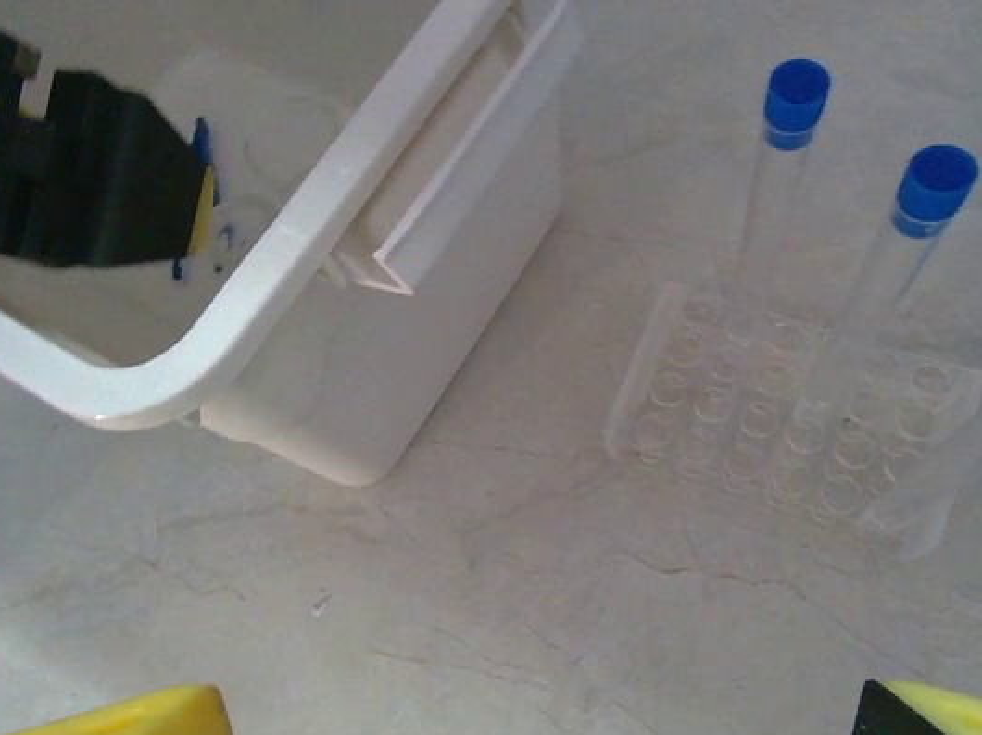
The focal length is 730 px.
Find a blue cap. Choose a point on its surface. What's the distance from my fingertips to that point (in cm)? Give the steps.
Where the fingertips would meet: at (542, 721), depth ~ 9.3 cm
Blue cap: at (801, 82), depth ~ 18.3 cm
Ahead = object depth - fingertip depth = 18.3 - 9.3 = 9.0 cm
Right of the fingertips ~ 6.7 cm
Down from the fingertips ~ -12.7 cm
Straight-line distance = sqrt(ahead**2 + right**2 + down**2) = sqrt(9.0**2 + 6.7**2 + (-12.7)**2) = 16.9 cm
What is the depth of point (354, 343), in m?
0.247
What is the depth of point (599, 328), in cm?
35.1
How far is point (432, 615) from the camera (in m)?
0.319
